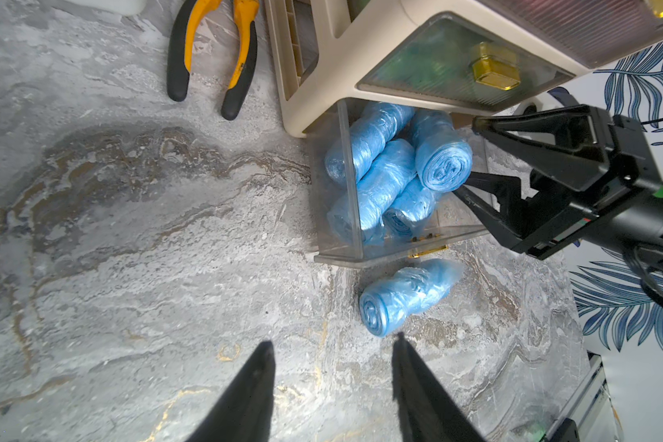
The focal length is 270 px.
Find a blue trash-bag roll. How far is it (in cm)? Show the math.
Position in the image: (399, 296)
Opposite edges: (398, 270), (424, 310)
Size in pixels = sqrt((424 - 398)**2 + (310 - 270)**2) = 48 px
Actual size ~ 4.4 cm
Depth = focal length * actual size / size in pixels = 270 * 4.4 / 48 = 24.8 cm
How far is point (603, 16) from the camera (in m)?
0.132
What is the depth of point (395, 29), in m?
0.126
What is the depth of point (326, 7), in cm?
15.6
